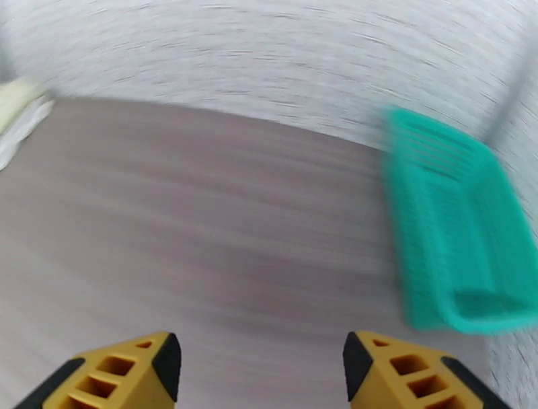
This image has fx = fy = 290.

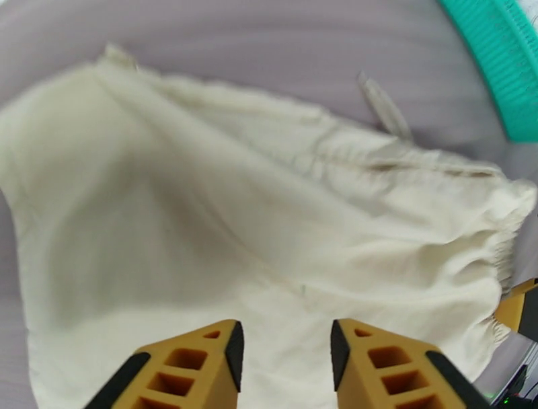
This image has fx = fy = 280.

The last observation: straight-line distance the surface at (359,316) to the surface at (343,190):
8.9 cm
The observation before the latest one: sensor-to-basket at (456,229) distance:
39.6 cm
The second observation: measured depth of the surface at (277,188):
17.6 cm
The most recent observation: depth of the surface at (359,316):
18.0 cm
